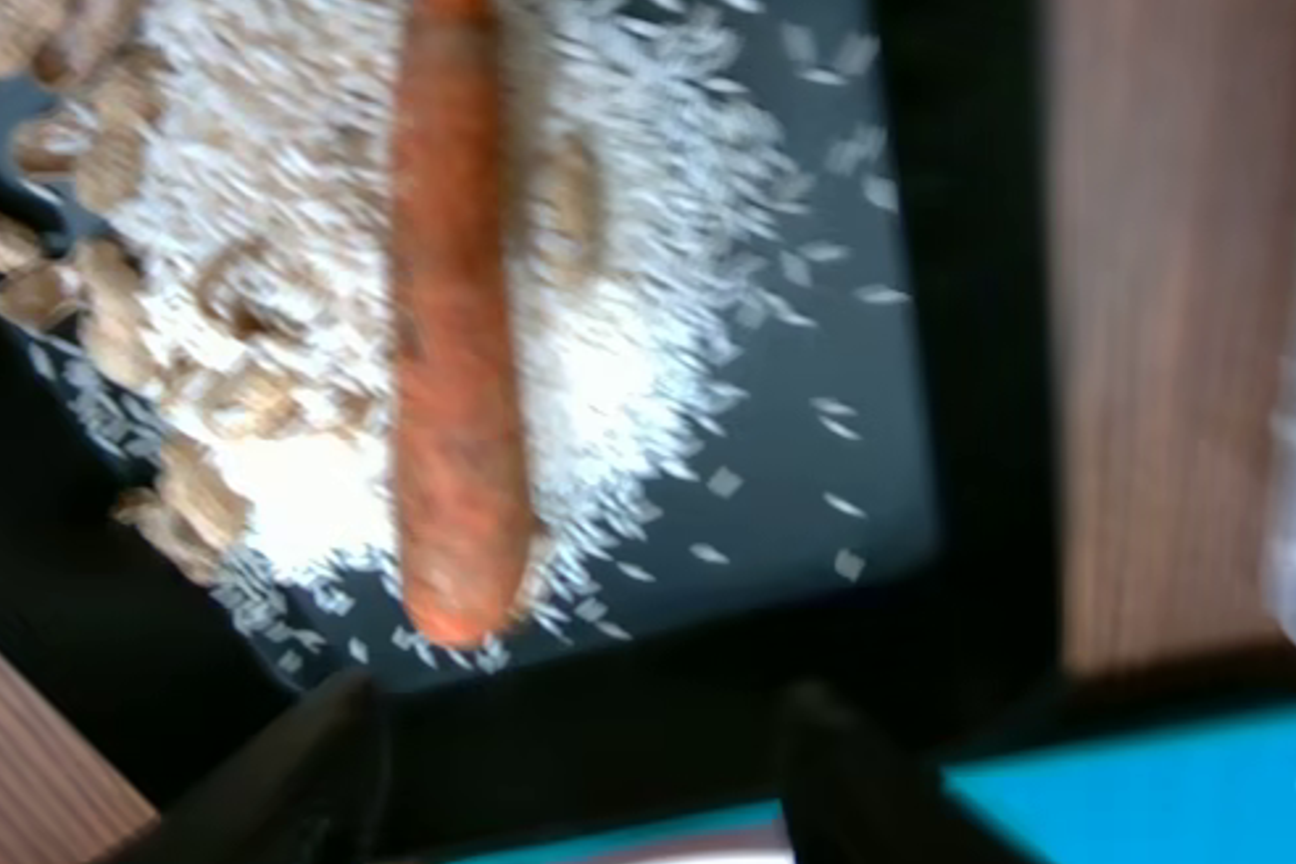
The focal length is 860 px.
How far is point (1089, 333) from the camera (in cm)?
16.9
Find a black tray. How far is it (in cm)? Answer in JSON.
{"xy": [615, 733], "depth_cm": 19.5}
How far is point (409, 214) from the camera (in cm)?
13.3
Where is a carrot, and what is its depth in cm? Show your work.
Pixel: (462, 470)
Endpoints: (394, 295), (508, 287)
Span in the image = sqrt((508 - 394)^2 + (295 - 287)^2) = 114 px
Real span ≈ 1.8 cm
Depth = focal length * real span / span in the image = 860 * 1.8 / 114 = 13.6 cm
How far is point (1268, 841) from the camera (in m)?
0.264
